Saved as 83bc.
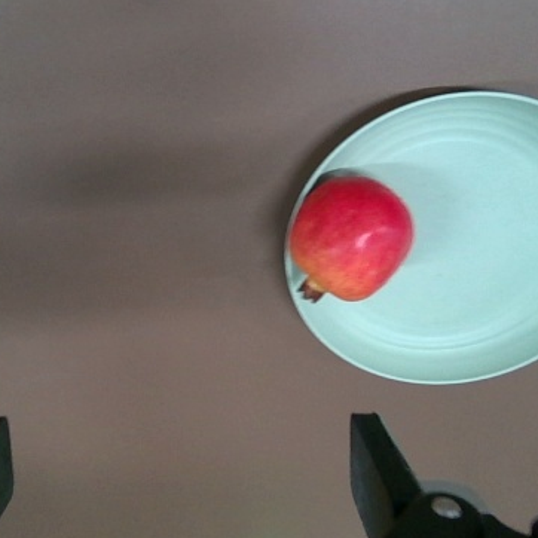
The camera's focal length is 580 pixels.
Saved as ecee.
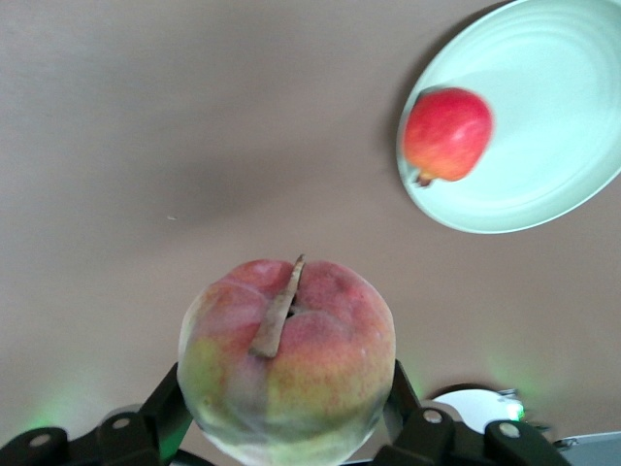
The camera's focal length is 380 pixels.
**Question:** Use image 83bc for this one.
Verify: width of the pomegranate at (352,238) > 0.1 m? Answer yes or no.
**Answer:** no

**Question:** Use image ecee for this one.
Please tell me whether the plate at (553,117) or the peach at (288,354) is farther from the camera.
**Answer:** From the camera's viewpoint, the farther of the plate at (553,117) and the peach at (288,354) is the plate.

